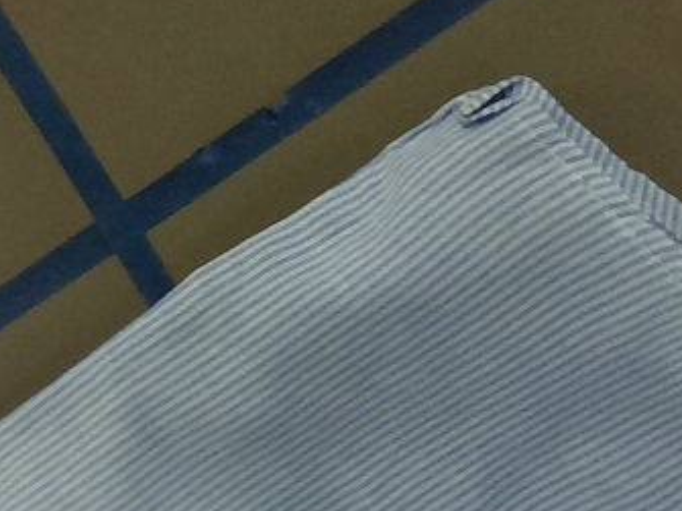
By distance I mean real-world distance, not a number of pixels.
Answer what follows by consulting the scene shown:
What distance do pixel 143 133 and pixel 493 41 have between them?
0.299 ft

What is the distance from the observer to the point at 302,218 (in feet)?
0.719

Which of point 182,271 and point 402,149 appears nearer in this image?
point 402,149

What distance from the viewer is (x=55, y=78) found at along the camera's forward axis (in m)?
0.248

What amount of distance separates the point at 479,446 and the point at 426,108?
81 millimetres

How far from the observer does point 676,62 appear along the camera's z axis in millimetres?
211

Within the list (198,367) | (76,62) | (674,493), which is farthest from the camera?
(76,62)

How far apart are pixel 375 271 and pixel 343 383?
0.094 ft

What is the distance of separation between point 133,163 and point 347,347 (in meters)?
0.076

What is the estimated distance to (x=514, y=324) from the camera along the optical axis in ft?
0.679

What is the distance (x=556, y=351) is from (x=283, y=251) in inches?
2.61

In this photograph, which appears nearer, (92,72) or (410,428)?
(410,428)

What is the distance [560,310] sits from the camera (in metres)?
0.203

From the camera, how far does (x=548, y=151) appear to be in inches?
7.85

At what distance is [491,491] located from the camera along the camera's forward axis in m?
0.215

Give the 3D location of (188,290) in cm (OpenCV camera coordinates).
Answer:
(-3.6, 0.8, 22.6)

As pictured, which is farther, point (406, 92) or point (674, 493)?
point (406, 92)

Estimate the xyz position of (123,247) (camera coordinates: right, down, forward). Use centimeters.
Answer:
(-5.6, -0.2, 24.7)

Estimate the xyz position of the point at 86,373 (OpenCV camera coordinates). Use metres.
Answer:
(-0.063, 0.029, 0.236)

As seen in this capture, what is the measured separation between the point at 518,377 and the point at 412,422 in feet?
0.090

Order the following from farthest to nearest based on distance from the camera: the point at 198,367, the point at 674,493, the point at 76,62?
the point at 76,62 > the point at 198,367 > the point at 674,493

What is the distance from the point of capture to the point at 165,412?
23.0 cm

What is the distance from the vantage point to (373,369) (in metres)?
0.218
